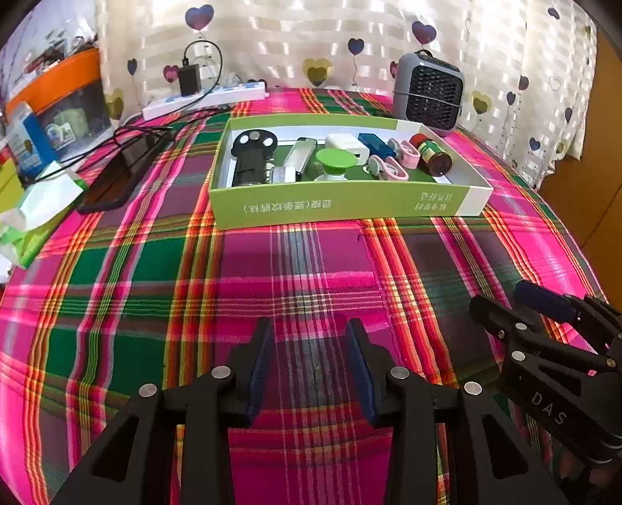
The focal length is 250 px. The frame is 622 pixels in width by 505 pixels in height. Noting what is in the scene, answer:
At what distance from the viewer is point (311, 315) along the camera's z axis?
0.133 metres

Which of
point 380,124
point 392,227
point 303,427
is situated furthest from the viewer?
point 380,124

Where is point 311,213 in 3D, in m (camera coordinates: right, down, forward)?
(0.001, -0.027, 0.170)

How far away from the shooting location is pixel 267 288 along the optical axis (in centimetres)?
14.2

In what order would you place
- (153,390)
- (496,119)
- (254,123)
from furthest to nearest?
(496,119) → (254,123) → (153,390)

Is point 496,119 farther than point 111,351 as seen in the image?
Yes

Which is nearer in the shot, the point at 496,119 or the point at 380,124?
the point at 380,124

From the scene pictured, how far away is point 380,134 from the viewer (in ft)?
0.906

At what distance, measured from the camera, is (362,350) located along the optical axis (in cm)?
8.9

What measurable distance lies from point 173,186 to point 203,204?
0.051m

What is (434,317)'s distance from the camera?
0.135 meters

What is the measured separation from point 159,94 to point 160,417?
649mm

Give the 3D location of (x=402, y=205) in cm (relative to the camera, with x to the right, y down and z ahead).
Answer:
(6.9, -3.6, 17.8)

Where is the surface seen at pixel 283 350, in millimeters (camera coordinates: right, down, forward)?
(-14, 49, 118)

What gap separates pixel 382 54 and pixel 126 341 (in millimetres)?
668

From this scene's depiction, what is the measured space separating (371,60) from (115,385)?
0.679 meters

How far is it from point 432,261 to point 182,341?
6.66 inches

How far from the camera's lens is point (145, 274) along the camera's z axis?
0.462 ft

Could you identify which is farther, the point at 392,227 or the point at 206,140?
the point at 206,140

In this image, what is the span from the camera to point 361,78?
0.482 metres

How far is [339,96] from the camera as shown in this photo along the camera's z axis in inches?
17.78

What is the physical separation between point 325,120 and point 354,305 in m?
0.214

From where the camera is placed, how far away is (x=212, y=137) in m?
0.275
